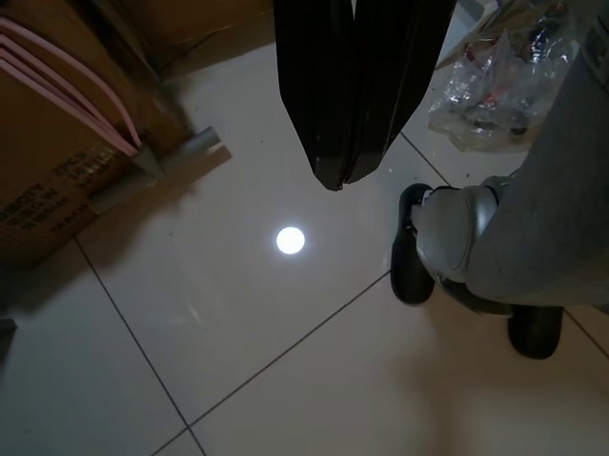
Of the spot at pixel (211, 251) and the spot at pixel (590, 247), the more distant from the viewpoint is the spot at pixel (211, 251).
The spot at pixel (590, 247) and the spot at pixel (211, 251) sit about 0.519 m from each other.
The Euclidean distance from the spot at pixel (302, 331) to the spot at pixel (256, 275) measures 0.114 m.
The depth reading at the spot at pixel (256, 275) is 0.602 m.
